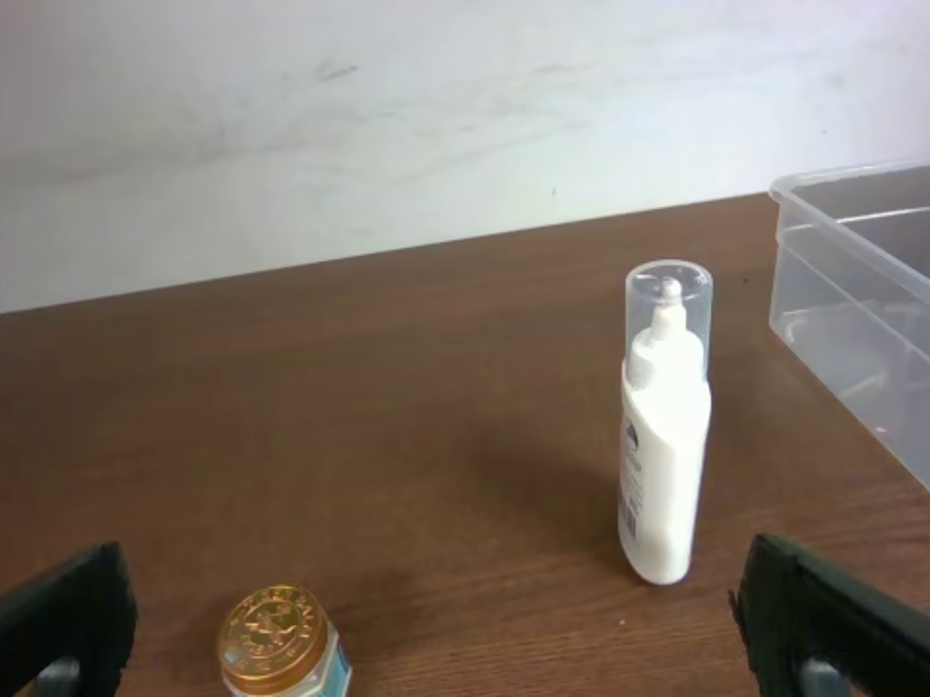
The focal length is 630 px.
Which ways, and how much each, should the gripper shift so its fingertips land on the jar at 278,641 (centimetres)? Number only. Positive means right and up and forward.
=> [-5.7, -11.7, +8.2]
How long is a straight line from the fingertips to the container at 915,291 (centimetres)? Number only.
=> 28.0
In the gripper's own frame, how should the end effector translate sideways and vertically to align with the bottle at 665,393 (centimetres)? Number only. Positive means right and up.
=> [+8.1, -4.1]
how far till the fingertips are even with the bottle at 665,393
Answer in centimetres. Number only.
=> 12.5
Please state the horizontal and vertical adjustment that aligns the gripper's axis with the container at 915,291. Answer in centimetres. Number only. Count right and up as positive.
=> [+20.8, -2.4]
